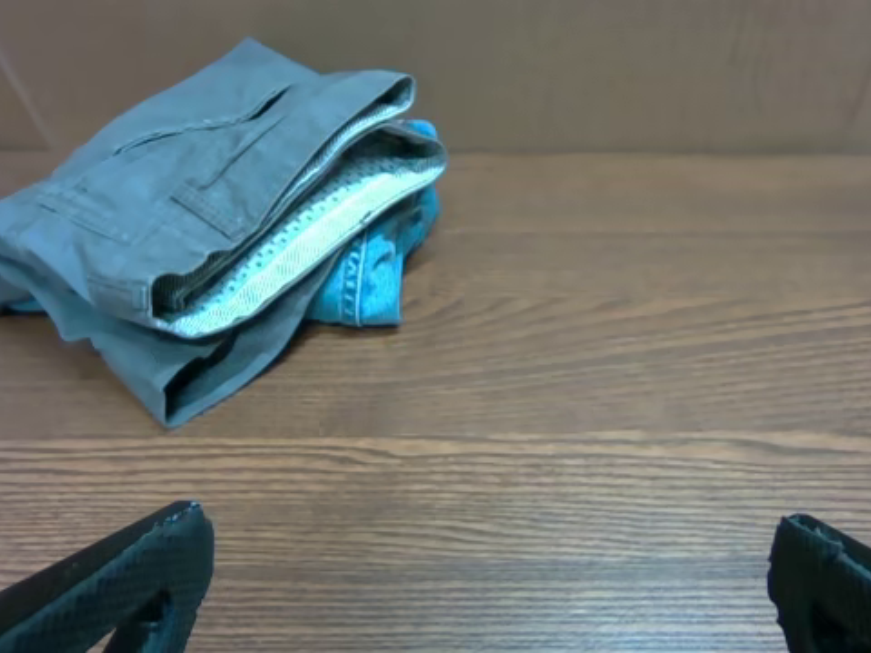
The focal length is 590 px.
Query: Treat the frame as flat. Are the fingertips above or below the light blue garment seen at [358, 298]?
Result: below
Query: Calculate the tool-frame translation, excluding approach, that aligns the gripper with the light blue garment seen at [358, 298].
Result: left 3.3 inches; down 2.8 inches
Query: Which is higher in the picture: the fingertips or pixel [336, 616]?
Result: the fingertips
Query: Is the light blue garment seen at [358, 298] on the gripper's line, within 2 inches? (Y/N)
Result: N
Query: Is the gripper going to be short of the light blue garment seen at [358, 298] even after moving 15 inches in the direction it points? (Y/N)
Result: N
